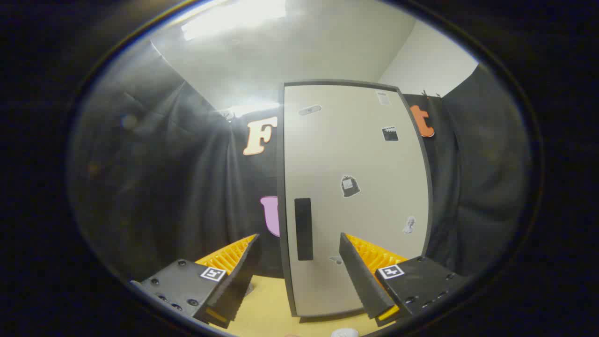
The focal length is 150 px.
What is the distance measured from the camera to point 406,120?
31.5 centimetres

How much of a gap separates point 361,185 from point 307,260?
0.201m

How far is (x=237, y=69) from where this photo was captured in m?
1.353

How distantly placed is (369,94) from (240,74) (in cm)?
200.0

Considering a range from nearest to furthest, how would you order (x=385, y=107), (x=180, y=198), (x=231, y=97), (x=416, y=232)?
1. (x=416, y=232)
2. (x=385, y=107)
3. (x=180, y=198)
4. (x=231, y=97)

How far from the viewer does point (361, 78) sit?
1.868m

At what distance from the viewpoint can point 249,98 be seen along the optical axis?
2.102m

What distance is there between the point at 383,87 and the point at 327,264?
550mm

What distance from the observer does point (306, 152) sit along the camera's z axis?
0.992 ft

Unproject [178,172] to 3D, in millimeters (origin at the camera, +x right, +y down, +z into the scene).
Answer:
(-614, -12, 563)

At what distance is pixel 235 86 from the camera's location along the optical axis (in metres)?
1.704

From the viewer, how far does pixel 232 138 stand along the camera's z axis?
103.1 centimetres

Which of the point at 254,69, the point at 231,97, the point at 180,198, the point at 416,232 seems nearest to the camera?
the point at 416,232

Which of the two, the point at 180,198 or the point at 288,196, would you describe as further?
the point at 180,198

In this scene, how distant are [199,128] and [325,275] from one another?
37.99 inches

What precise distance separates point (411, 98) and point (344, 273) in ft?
4.209

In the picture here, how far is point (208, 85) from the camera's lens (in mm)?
1482

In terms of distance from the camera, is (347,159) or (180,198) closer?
(347,159)

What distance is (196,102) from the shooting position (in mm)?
636

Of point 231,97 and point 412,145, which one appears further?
point 231,97

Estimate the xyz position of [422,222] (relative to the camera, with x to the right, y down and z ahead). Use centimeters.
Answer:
(27.6, 12.9, 26.2)

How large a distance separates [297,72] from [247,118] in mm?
1307

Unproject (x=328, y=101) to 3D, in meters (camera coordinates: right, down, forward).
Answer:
(0.060, -0.203, 0.329)
